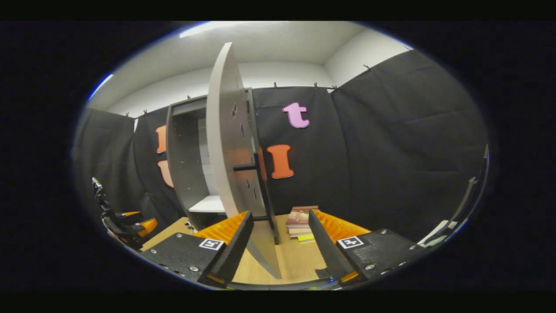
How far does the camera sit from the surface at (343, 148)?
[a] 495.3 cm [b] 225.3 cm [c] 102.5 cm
c
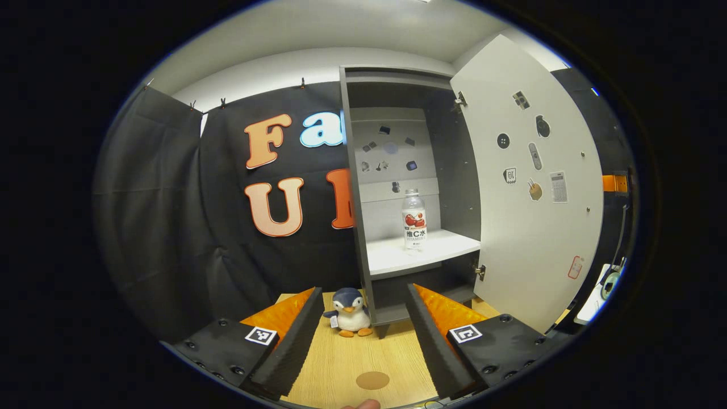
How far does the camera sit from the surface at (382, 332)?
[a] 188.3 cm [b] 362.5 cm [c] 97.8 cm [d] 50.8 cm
d
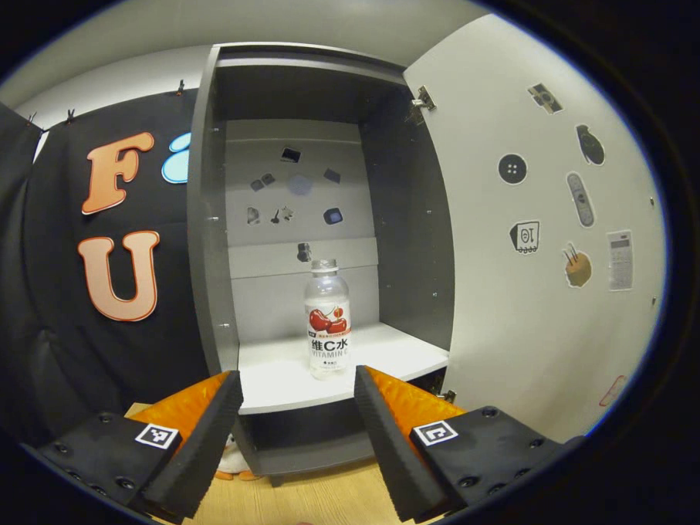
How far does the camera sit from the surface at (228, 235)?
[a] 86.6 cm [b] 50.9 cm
b
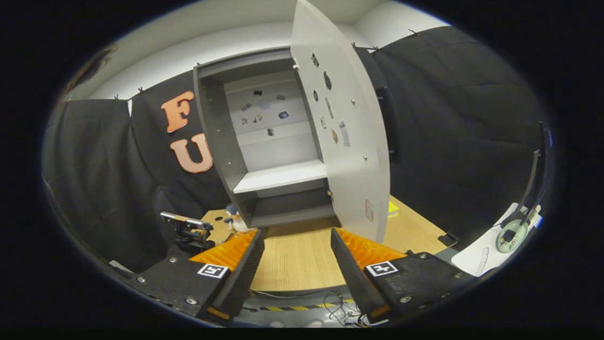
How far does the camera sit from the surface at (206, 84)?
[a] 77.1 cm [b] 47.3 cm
b
